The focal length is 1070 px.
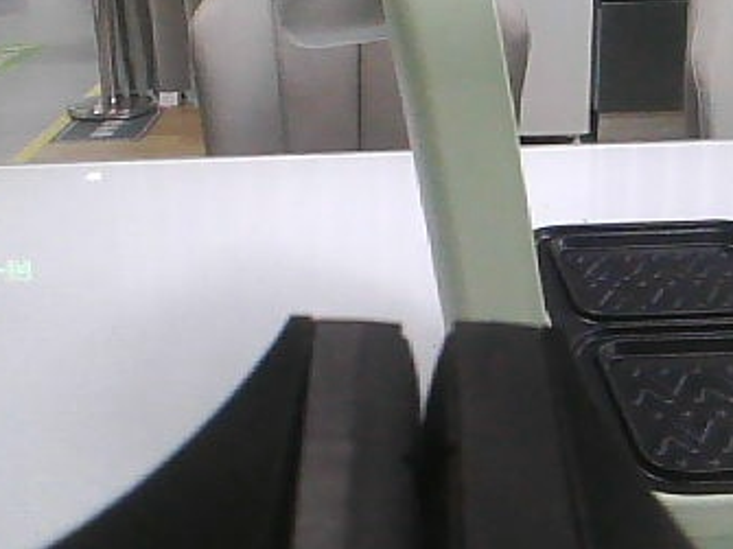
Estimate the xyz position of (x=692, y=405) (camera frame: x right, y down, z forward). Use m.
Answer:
(0.129, 0.052, 0.429)

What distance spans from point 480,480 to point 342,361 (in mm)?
24

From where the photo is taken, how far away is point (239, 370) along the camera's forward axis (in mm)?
591

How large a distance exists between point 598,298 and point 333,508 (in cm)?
44.4

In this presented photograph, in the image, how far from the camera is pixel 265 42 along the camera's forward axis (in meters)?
1.583

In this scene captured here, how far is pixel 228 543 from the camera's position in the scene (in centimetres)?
7.9

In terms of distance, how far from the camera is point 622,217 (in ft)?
2.542

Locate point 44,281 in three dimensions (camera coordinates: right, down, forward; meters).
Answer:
(-0.208, 0.003, 0.717)

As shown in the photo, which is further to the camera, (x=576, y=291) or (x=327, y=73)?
(x=327, y=73)

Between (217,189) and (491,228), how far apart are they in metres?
0.575

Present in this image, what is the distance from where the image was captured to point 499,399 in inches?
3.89

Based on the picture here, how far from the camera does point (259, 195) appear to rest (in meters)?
0.858

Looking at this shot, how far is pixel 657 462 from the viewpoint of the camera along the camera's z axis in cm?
38.9

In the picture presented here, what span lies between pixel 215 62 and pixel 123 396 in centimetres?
104.0

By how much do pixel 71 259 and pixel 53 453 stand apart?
25.1 cm

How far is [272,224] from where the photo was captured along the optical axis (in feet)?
2.621

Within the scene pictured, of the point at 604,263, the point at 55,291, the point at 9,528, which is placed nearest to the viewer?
the point at 9,528

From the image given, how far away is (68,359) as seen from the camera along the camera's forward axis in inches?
24.09

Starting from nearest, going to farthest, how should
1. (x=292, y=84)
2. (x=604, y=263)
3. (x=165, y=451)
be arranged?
(x=165, y=451), (x=604, y=263), (x=292, y=84)

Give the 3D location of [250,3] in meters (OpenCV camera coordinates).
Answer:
(-0.171, -0.397, 1.554)

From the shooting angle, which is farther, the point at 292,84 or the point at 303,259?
the point at 292,84

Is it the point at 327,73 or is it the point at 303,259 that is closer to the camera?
the point at 303,259
